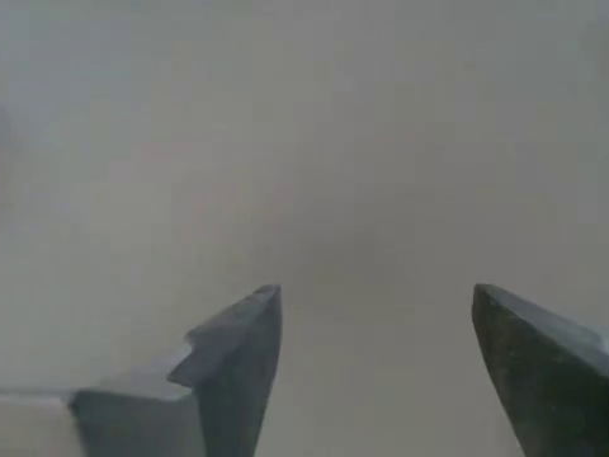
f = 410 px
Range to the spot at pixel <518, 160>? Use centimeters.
21.0 cm
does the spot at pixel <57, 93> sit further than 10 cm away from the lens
yes
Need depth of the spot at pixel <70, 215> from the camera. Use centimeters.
20.4 cm
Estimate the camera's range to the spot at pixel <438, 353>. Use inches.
8.3 in
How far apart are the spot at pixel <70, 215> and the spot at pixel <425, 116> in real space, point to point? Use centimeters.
18.1 cm
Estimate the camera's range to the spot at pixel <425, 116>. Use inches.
8.2 in
